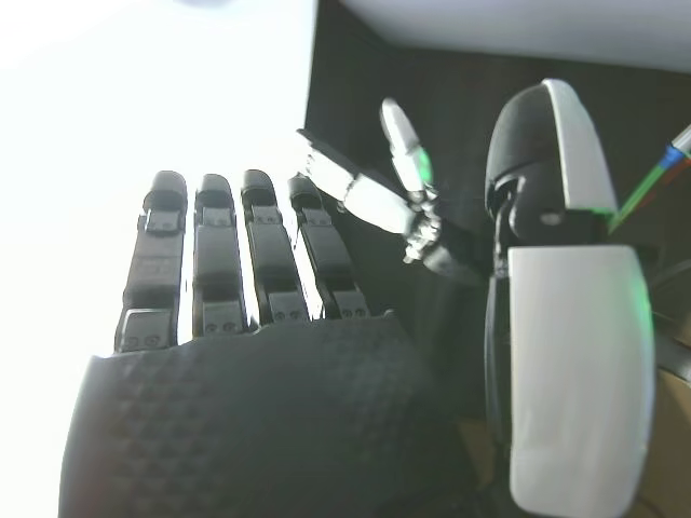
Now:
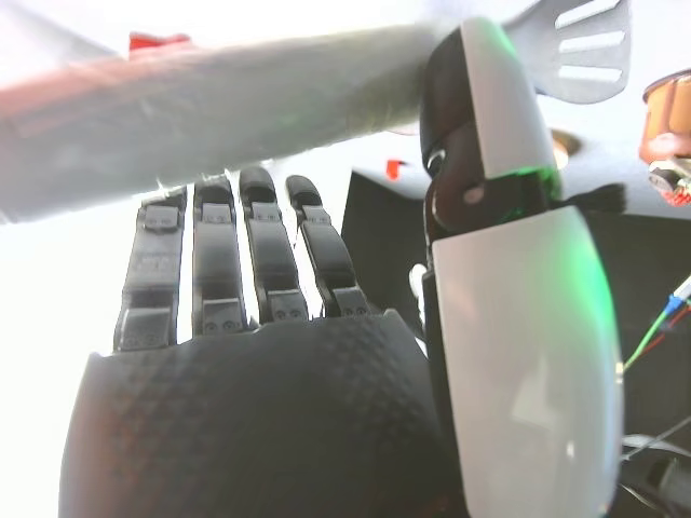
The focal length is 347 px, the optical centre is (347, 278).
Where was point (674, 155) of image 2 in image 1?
out of view
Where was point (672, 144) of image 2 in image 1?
out of view
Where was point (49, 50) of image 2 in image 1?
out of view
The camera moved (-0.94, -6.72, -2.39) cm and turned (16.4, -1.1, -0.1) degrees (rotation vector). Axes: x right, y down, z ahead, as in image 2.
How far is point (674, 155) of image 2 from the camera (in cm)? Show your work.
Same point in image 1: out of view, so can't triangulate
Depth ≈ 19.3 cm
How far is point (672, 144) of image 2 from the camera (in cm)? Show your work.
Same point in image 1: out of view, so can't triangulate
Depth ≈ 19.0 cm
